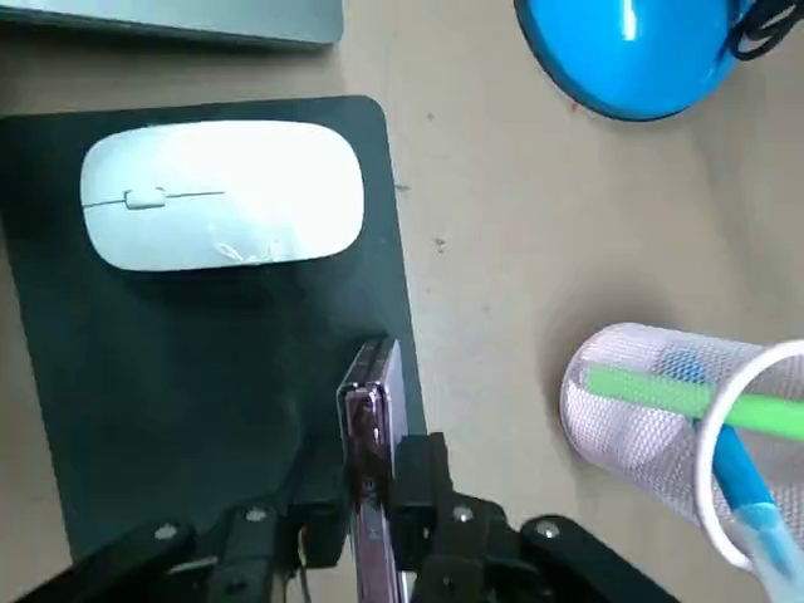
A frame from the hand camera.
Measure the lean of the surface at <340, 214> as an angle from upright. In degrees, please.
76°
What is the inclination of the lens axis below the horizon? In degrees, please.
77°
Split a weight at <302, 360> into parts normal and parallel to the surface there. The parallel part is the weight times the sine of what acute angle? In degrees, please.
1°
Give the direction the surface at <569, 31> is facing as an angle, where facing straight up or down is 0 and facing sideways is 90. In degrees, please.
4°
